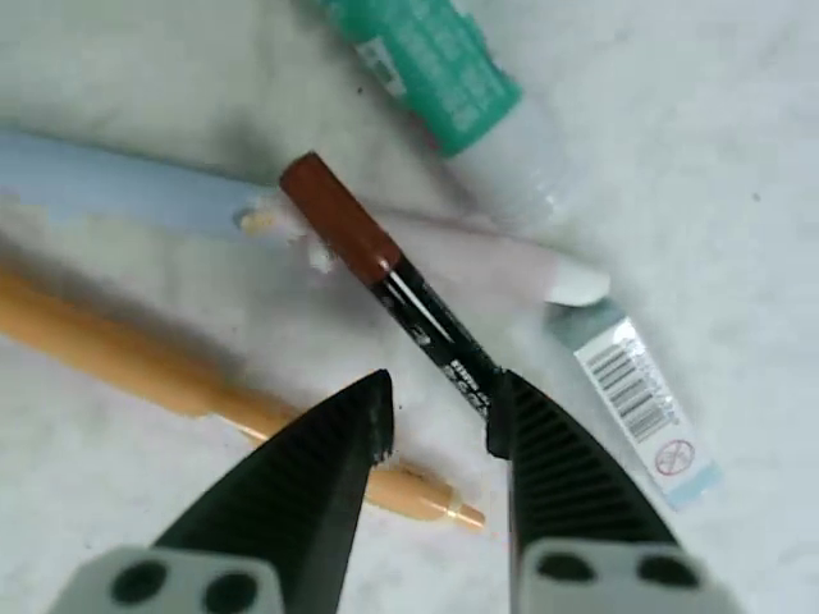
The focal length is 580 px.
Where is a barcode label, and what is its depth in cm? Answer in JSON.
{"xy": [627, 384], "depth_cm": 15.5}
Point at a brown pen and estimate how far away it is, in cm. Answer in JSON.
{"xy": [100, 348], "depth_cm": 12.9}
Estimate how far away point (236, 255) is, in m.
0.133
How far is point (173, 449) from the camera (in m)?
0.145
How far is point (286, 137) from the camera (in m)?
0.127
